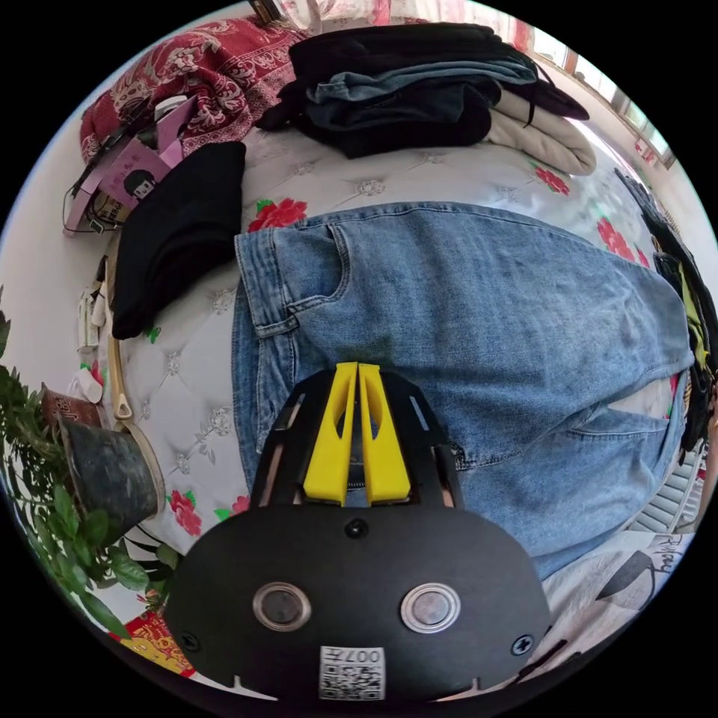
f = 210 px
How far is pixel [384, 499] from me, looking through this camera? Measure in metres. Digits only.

0.06

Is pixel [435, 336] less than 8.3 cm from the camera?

No.

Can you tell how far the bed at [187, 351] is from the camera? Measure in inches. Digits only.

8

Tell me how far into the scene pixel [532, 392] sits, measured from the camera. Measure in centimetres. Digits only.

15

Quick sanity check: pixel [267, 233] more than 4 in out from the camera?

Yes.

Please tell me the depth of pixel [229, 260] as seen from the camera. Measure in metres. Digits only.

0.20

